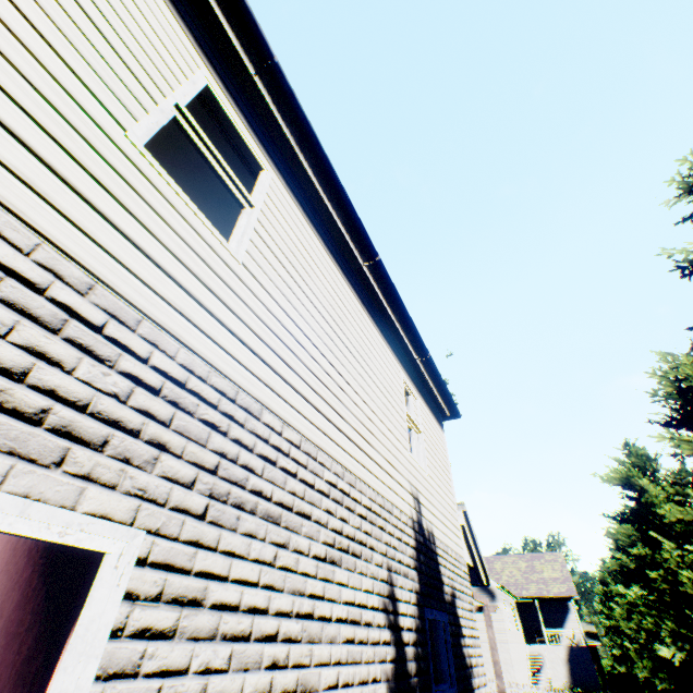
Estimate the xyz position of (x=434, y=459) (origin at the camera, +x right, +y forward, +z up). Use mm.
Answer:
(1731, 6909, -2232)

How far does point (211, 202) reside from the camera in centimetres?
471

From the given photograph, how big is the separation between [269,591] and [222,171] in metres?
3.16

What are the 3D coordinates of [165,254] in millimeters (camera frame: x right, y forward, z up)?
(-1088, 2084, 552)

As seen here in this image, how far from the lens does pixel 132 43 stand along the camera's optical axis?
7.73 ft

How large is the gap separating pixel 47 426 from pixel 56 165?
48.1 inches

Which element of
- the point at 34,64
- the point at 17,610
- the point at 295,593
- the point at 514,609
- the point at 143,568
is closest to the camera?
the point at 143,568

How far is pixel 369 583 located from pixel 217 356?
8.30 ft

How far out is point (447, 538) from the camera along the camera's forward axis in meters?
6.09

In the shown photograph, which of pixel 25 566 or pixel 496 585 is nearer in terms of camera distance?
pixel 25 566

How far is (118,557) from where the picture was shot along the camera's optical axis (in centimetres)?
140

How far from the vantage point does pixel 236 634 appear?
70.6 inches

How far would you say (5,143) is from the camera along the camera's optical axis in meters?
1.46

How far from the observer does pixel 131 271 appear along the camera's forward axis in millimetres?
1838

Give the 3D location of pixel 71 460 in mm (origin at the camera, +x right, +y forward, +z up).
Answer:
(-1071, 1351, -442)

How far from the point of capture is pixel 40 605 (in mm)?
2793

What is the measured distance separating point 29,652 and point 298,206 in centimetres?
462

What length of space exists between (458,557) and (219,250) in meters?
6.68

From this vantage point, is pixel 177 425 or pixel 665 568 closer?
pixel 177 425

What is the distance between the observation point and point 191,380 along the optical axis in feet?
6.54

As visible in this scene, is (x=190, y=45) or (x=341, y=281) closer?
(x=190, y=45)

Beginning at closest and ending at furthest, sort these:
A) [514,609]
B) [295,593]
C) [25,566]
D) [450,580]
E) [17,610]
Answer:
[295,593] → [17,610] → [25,566] → [450,580] → [514,609]

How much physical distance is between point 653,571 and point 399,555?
691 inches
